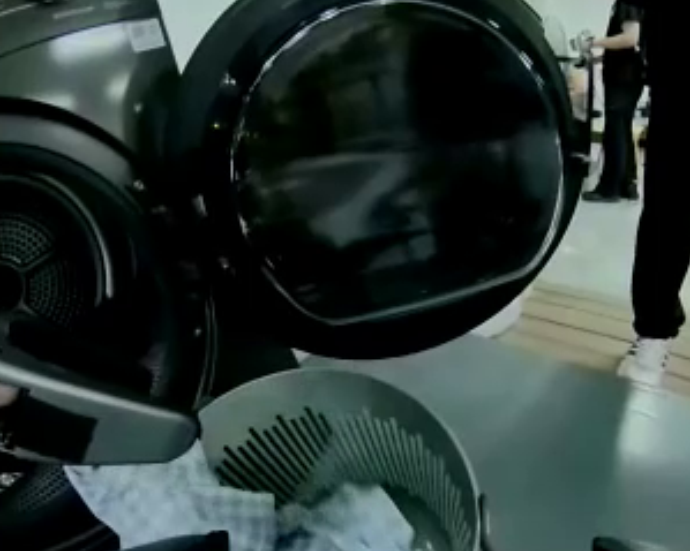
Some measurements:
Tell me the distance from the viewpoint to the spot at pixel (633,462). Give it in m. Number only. 0.41
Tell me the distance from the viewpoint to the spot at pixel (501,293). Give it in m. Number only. 0.46
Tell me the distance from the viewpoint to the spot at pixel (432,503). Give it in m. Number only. 0.40
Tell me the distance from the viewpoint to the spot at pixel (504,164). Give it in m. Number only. 0.35
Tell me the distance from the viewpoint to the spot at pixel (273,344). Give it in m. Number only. 0.53
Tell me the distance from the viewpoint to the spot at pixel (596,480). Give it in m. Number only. 0.40
